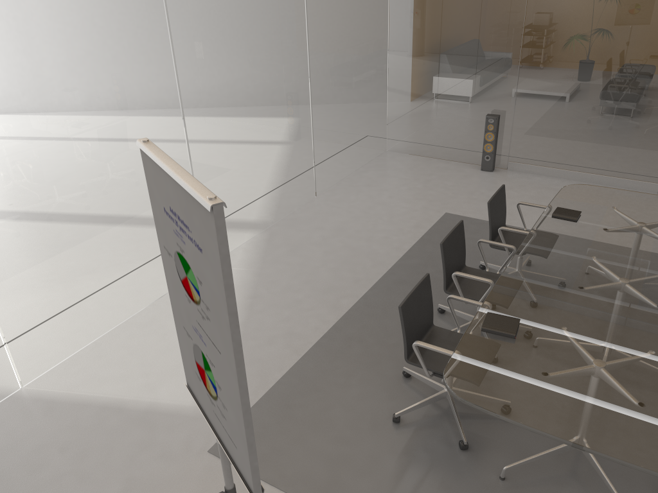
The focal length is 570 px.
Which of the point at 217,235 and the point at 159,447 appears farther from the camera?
the point at 159,447

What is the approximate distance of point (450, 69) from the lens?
712cm

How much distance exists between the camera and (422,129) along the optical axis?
7.67m

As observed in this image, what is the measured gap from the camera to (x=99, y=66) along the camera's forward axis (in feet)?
12.8

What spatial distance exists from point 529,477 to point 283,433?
1430 mm

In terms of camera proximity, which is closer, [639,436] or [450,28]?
[639,436]

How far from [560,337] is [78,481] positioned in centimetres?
280

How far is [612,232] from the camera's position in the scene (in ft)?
13.5

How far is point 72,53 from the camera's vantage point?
3716mm

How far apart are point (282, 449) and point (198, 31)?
10.8 ft

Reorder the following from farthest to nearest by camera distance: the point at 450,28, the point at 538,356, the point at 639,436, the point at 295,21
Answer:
the point at 450,28 → the point at 295,21 → the point at 538,356 → the point at 639,436

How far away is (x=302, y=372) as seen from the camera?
3.97 meters

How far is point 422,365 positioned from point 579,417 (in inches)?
36.1

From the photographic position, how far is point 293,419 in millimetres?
3583

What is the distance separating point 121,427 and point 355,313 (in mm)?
1912

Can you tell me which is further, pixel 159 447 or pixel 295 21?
pixel 295 21

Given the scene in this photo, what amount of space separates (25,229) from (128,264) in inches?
36.6

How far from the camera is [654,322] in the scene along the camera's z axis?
124 inches

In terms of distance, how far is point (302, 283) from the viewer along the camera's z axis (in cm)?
502

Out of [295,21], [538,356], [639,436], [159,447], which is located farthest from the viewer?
[295,21]

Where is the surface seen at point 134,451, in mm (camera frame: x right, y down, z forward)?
(-1162, 1227, 3407)

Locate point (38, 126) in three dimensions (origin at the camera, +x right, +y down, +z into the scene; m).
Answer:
(-1.85, -0.76, 3.63)

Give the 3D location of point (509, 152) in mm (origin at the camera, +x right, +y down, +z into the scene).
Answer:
(2272, -1182, 7158)
